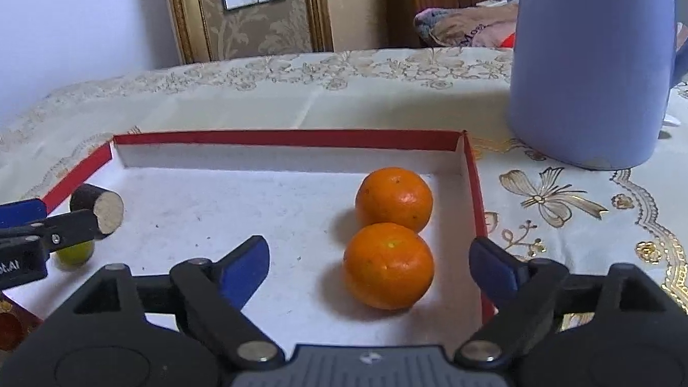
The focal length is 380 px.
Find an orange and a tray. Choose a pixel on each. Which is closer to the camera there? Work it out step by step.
Orange: pixel (387, 262), depth: about 16.8 cm
Tray: pixel (196, 192), depth: about 27.8 cm
Compare the depths: 16.8 < 27.8
Closer: orange
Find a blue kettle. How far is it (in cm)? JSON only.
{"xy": [598, 63], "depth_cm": 23.6}
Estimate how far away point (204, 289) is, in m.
0.077
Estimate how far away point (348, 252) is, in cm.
17.9
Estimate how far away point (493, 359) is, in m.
0.055
